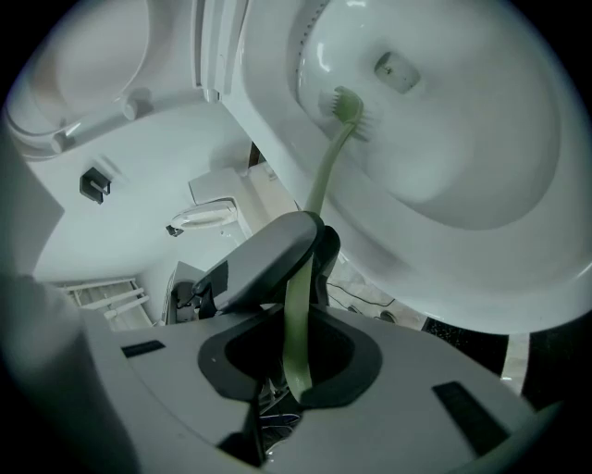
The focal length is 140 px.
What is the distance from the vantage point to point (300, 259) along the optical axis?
0.08 metres

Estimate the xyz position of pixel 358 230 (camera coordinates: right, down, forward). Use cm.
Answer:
(6.0, -0.5, 12.3)

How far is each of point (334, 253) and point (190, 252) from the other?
3020 mm

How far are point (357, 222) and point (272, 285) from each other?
9.5 centimetres

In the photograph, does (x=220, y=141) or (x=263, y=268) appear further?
(x=220, y=141)

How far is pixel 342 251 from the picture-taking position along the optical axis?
149 mm

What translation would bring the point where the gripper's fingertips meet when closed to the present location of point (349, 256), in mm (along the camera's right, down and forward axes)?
(67, -30, 39)

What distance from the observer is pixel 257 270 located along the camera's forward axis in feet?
0.26

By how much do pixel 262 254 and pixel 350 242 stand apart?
0.299 ft

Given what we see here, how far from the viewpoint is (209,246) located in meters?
2.45

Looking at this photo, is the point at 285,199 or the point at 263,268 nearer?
the point at 263,268

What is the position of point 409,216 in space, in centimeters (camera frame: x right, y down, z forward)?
(12.7, -2.2, 12.7)

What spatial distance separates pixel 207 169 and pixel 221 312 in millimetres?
1271

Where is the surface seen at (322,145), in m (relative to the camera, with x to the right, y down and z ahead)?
(0.038, -0.120, 0.166)

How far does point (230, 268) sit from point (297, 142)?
16.4 centimetres

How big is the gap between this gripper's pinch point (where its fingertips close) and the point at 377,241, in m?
0.10

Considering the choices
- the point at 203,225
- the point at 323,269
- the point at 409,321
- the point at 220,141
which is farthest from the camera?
the point at 203,225

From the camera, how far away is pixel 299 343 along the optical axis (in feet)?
0.27

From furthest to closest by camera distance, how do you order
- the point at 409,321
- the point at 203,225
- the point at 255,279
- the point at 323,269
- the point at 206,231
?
1. the point at 206,231
2. the point at 203,225
3. the point at 409,321
4. the point at 323,269
5. the point at 255,279

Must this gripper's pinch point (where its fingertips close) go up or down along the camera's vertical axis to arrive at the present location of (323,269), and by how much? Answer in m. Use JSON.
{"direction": "up", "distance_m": 0.027}

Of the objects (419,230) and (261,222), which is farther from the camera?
(261,222)

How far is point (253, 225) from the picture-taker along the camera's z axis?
0.92m

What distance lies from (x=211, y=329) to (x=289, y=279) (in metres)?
0.05

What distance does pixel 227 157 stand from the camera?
0.99m

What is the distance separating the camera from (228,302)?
0.08m

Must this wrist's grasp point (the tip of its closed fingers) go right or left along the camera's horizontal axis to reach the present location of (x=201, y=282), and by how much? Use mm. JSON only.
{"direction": "left", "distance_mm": 68}

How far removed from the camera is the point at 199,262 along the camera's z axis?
240.1 cm
